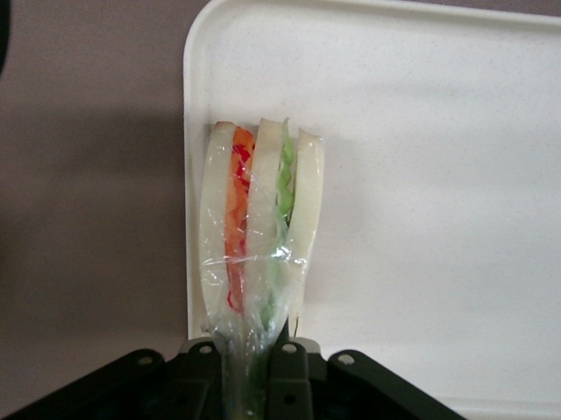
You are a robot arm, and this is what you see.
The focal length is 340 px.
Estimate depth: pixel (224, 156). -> 14 centimeters.
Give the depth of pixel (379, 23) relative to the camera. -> 16 centimeters.
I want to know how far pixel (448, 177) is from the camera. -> 19 centimeters.
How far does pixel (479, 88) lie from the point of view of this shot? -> 17 centimeters.
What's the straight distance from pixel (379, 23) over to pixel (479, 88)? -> 6 centimeters.
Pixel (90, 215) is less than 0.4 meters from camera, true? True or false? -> True.
